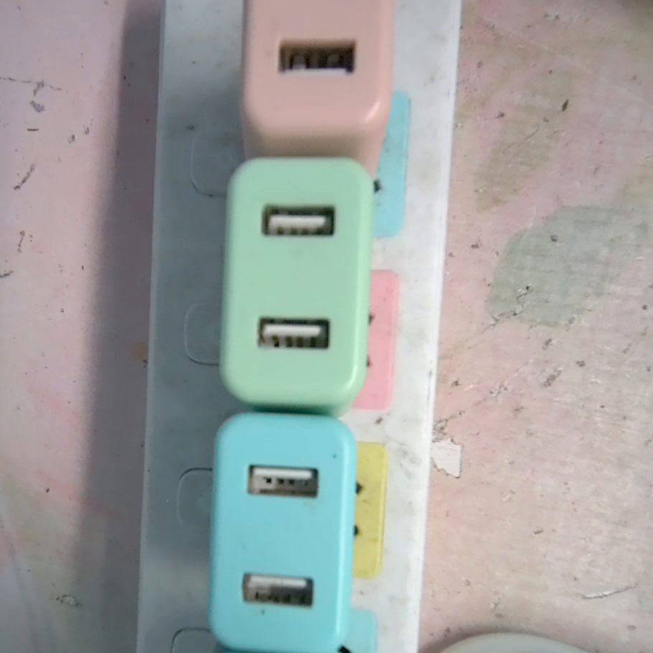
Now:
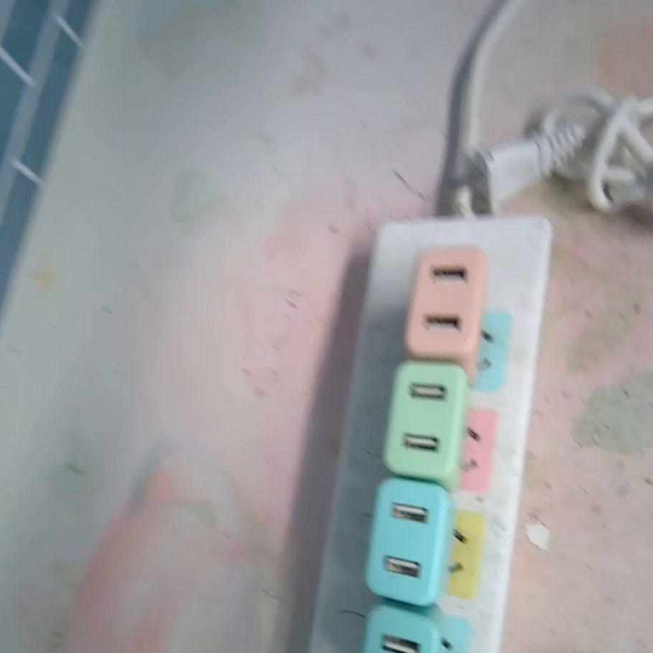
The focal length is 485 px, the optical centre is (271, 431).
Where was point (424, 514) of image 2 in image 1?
[312, 481]
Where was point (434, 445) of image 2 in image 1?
[321, 336]
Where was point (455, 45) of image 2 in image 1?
out of view
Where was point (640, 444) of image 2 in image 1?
[571, 312]
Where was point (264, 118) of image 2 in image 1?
out of view
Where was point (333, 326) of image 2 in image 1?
[116, 149]
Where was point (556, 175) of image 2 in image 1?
out of view
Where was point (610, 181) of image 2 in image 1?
out of view
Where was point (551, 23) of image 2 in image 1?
out of view
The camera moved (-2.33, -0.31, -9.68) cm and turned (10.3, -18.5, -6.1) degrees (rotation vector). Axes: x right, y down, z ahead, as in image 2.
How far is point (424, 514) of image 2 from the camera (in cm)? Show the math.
Match in image 1: (312, 481)
Lens distortion: small
With the camera's turn undone = (312, 481) rotated by (-10.3, 18.5, 6.1) degrees = (474, 594)
Parallax in y = 594 - 514 = 80 px
Pixels from centre = 594 - 431 = 163 px
Depth = (focal length * move down - pixels from centre * move ahead) / parallax = (485 * (-0.31) - 163 * (-9.68)) / 80 = (-150.35 - (-1577.84)) / 80 = 1427.49 / 80 = 17.8 cm
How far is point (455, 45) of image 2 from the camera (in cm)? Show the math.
Match in image 1: out of view, so can't triangulate
Estimated depth ~ 27.5 cm
